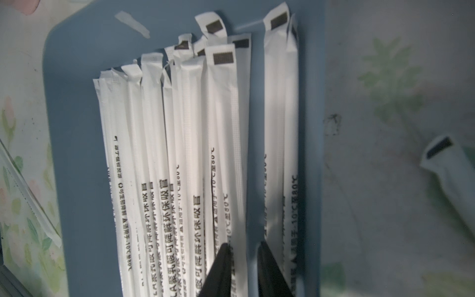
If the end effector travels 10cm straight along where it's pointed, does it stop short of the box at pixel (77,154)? no
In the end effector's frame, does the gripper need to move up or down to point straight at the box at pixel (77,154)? up
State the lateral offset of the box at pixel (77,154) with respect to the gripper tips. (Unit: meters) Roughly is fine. left: 0.13
